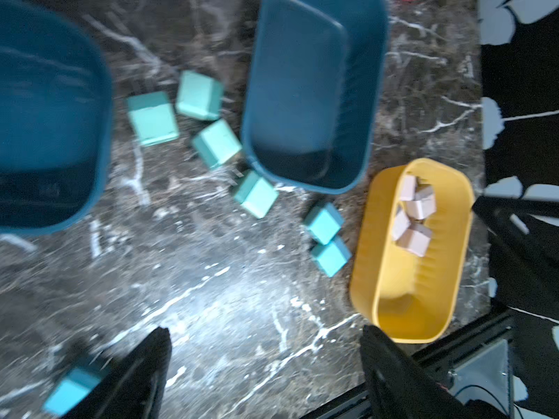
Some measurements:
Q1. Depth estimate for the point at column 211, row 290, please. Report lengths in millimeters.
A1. 299 millimeters.

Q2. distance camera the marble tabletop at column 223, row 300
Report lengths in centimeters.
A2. 30.6 centimeters.

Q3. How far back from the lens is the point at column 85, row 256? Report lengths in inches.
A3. 9.4 inches.

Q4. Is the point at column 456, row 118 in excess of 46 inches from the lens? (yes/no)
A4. No.

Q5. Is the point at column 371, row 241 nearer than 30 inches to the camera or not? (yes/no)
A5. Yes.

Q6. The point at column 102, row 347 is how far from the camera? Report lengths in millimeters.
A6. 254 millimeters.

